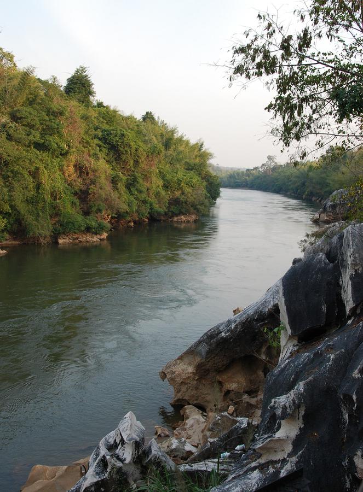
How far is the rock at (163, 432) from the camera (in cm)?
741.4
